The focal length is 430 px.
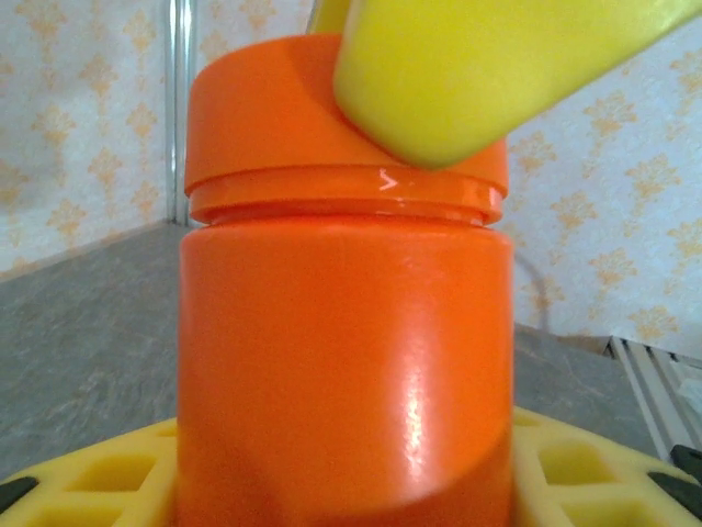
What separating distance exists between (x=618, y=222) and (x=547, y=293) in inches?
5.11

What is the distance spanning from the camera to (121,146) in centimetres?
64.6

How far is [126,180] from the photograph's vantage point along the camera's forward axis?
0.67 metres

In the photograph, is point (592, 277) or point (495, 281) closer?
point (495, 281)

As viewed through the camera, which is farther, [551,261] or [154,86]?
[154,86]

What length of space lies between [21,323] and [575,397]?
577 millimetres

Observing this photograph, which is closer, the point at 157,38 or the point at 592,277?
the point at 592,277

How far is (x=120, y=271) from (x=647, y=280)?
68.9 cm

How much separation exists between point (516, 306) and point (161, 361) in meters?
0.48

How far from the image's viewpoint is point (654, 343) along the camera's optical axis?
584 mm

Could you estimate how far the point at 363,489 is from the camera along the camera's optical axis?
5.3cm

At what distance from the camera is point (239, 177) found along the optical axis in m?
0.06

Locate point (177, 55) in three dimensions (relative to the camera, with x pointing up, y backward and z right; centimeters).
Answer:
(32.9, -67.3, -26.5)

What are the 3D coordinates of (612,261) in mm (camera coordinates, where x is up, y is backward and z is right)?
(4, -570, 356)

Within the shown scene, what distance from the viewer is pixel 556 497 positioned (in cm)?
5.6

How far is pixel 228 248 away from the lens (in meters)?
0.06

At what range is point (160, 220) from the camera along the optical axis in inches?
30.20
